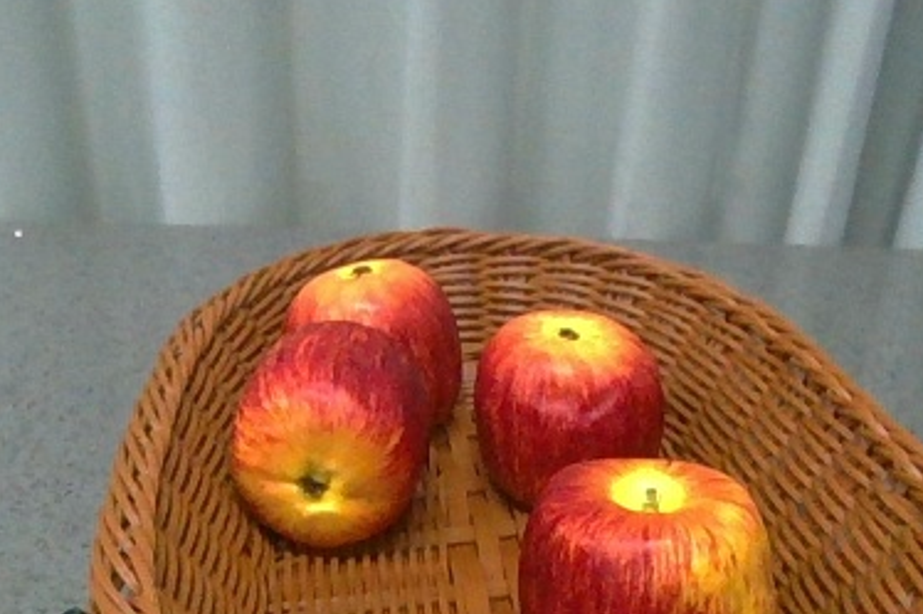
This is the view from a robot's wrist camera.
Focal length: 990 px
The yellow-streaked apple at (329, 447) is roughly 6 cm across.
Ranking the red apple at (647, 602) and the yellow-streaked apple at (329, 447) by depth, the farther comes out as the yellow-streaked apple.
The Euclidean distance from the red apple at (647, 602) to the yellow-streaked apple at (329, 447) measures 11 cm.
